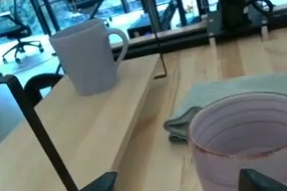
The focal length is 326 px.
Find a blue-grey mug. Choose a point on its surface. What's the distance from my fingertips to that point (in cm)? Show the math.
Where the fingertips would meet: pixel (177, 185), depth: about 11.0 cm
Blue-grey mug: pixel (88, 56), depth: about 48.3 cm
Ahead = object depth - fingertip depth = 48.3 - 11.0 = 37.3 cm
Right of the fingertips: about -9.6 cm
Down from the fingertips: about -12.6 cm
Distance = sqrt(ahead^2 + right^2 + down^2) = sqrt(37.3^2 + (-9.6)^2 + (-12.6)^2) = 40.5 cm
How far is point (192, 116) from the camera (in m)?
0.404
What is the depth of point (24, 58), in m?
4.512
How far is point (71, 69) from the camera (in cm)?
49.7
